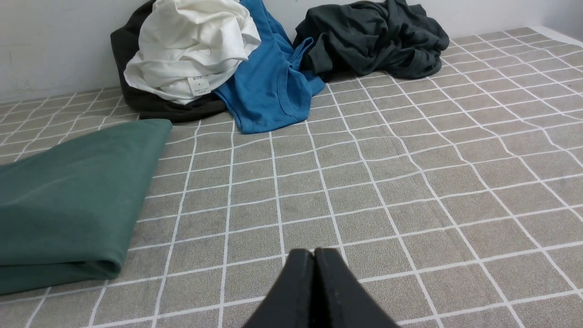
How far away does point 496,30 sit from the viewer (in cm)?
73.2

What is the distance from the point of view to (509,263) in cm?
30.3

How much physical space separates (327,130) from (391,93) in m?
0.13

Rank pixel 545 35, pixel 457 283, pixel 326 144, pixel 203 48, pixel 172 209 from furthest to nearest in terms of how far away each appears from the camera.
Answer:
pixel 545 35, pixel 203 48, pixel 326 144, pixel 172 209, pixel 457 283

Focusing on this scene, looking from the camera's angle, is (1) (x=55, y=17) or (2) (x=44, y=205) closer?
(2) (x=44, y=205)

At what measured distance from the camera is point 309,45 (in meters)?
0.61

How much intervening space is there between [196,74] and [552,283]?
1.568 ft

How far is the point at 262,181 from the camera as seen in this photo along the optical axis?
0.44 m

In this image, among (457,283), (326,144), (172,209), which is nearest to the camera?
(457,283)

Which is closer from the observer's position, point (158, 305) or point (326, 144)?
point (158, 305)

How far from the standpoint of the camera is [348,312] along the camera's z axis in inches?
3.18

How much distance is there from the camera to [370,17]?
0.62 metres

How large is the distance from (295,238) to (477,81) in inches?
14.71

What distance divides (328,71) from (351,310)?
23.30 inches

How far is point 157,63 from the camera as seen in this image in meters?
0.58

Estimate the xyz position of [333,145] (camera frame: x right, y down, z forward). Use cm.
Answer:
(3.8, -3.1, 48.1)

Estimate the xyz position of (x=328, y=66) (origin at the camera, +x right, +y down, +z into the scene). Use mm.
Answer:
(41, -151, 593)

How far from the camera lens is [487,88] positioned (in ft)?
1.80

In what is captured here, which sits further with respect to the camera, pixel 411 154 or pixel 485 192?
pixel 411 154

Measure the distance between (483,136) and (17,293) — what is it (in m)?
0.47

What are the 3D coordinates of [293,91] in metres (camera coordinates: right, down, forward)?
(-0.010, -0.111, 0.572)

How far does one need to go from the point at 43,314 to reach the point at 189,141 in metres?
0.27

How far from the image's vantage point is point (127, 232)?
354 mm
